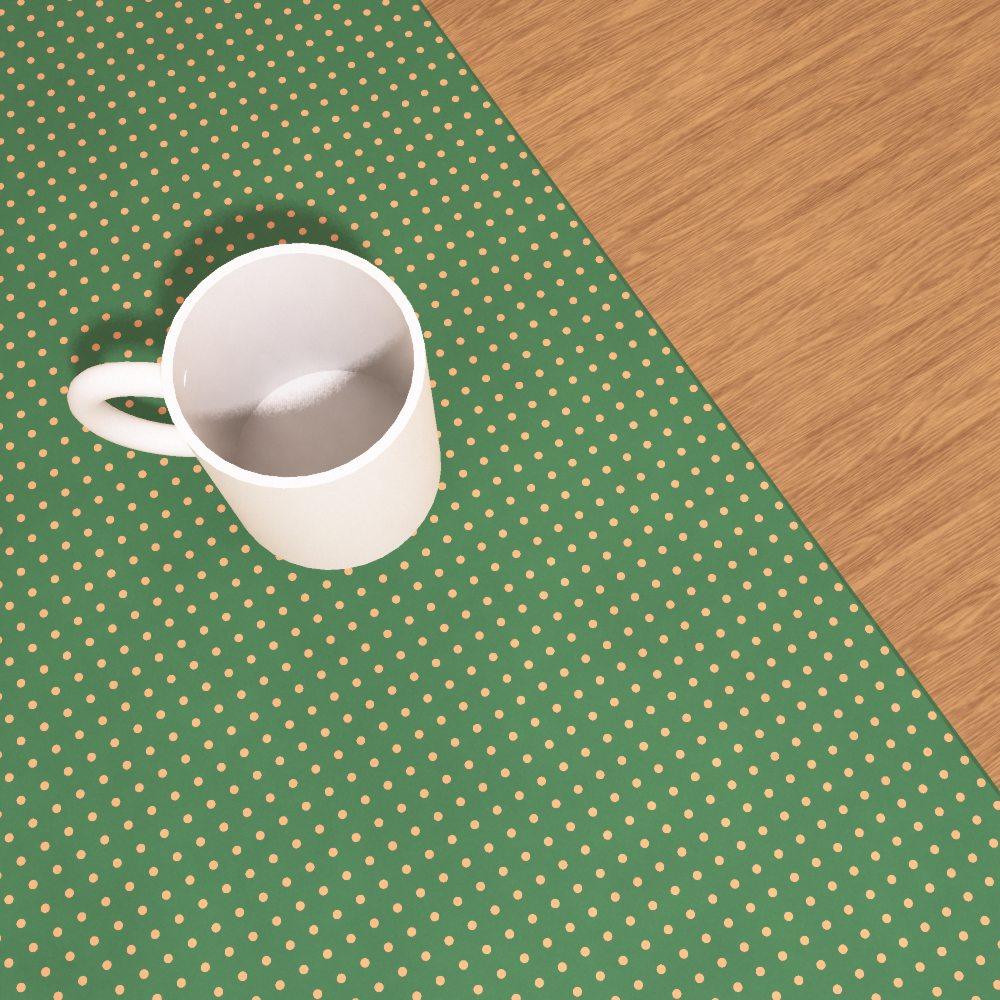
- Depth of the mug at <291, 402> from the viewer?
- The mug at <291, 402> sits about 45.1 centimetres away.
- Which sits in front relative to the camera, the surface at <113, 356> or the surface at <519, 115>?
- It's the surface at <113, 356>.
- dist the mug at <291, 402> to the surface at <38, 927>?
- About 18.2 centimetres.
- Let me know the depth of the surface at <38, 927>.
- Its depth is about 40.6 centimetres.
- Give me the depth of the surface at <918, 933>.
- That's 40.5 centimetres.
